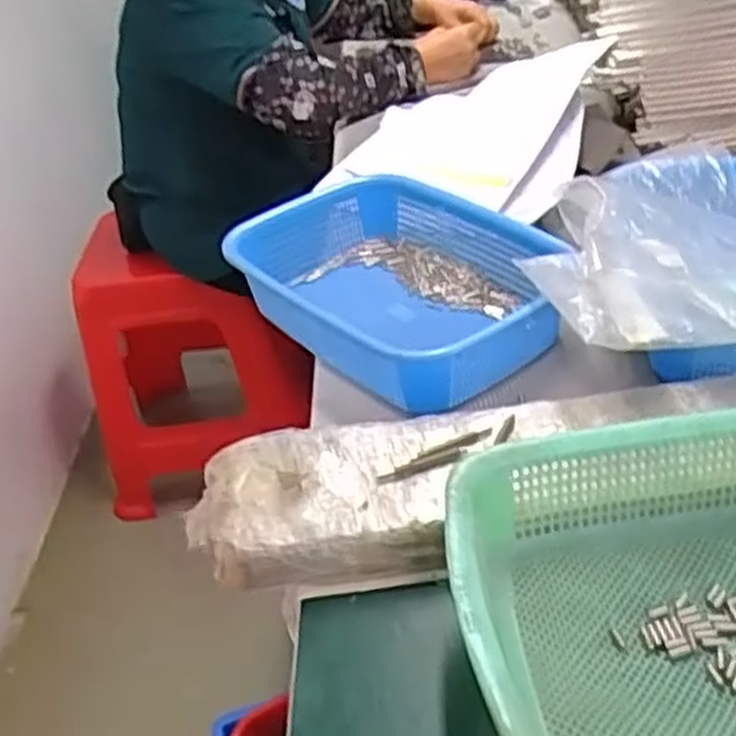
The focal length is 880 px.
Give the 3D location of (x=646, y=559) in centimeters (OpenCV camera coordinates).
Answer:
(17.0, 11.7, 52.0)

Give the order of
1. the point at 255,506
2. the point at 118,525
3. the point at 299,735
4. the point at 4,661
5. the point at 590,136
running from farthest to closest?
the point at 118,525 → the point at 4,661 → the point at 590,136 → the point at 255,506 → the point at 299,735

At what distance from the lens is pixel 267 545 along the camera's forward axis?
0.529m

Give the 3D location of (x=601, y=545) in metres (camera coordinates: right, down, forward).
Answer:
(0.147, 0.112, 0.541)

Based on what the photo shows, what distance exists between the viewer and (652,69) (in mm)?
1019

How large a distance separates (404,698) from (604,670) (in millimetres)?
111

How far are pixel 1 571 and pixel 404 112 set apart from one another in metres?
1.094

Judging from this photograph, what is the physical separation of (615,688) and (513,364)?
0.282 metres

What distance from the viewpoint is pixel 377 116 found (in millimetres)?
1112

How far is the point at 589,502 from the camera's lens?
52.6 centimetres

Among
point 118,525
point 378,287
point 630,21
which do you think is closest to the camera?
point 378,287

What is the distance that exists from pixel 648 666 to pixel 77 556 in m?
1.285

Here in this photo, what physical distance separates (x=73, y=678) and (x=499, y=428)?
1.025 m

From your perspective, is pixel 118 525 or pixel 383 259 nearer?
pixel 383 259

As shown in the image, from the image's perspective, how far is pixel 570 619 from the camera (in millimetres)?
493

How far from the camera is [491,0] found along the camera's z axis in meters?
1.522

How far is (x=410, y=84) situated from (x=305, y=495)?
0.776m

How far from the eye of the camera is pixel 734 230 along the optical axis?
0.743 m

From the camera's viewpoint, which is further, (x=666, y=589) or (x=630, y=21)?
(x=630, y=21)

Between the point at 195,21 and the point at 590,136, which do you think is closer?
the point at 590,136

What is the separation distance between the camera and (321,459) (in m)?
0.576

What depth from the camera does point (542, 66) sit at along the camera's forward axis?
1.074 meters

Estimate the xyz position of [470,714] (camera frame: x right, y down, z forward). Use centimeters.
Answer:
(5.5, 18.3, 45.6)
